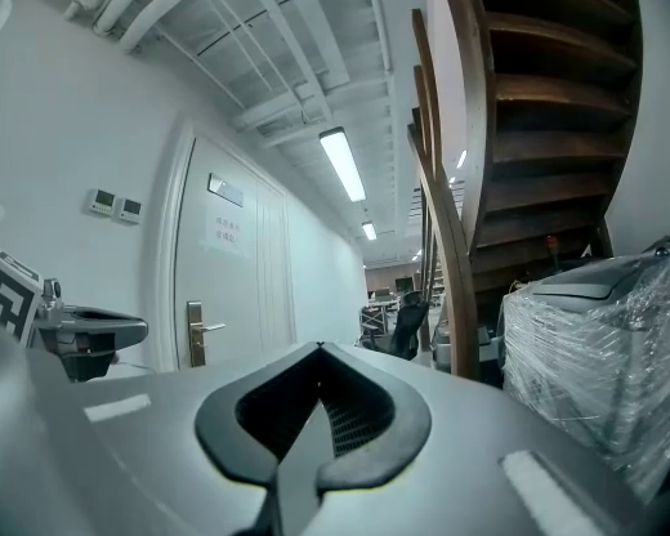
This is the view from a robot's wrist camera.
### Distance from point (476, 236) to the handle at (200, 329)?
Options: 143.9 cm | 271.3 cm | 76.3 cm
143.9 cm

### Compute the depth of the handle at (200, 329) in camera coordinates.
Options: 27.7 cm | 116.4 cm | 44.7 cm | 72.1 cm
72.1 cm

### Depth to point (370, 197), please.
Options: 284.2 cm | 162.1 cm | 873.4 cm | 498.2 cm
284.2 cm

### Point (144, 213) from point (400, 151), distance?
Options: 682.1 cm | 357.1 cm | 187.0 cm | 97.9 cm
187.0 cm

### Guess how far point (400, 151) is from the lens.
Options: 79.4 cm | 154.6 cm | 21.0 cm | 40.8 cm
154.6 cm

